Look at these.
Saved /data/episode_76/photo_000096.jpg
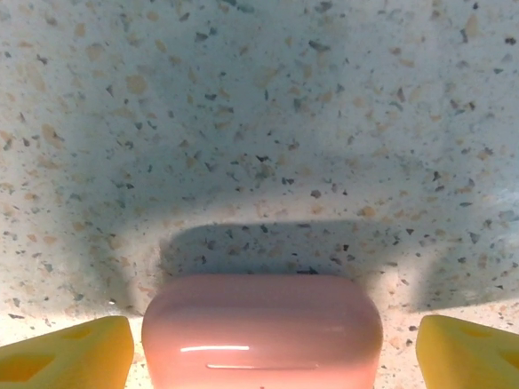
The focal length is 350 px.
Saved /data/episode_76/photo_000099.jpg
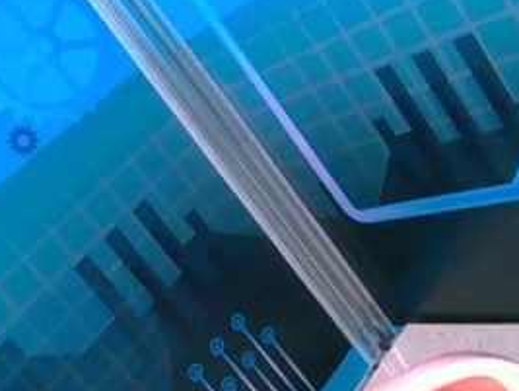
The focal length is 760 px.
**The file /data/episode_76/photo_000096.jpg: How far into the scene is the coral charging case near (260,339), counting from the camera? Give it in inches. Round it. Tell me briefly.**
Depth: 3 in.

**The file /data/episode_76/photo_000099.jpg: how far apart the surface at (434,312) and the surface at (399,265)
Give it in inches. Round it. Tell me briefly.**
It's about 3 in.

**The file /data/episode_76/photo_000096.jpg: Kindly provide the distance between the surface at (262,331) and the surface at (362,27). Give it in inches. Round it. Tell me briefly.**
Estimated: 3 in.

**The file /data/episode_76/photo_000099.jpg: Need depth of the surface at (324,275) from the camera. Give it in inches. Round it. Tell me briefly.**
It's about 35 in away.

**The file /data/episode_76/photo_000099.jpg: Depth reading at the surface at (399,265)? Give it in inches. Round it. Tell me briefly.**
About 33 in from the camera.

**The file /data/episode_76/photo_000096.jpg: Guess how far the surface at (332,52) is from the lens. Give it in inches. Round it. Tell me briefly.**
Looks like 3 in.

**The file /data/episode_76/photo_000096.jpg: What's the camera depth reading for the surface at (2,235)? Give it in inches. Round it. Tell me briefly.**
That's 4 in.

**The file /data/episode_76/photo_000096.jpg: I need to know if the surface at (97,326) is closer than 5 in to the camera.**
Yes

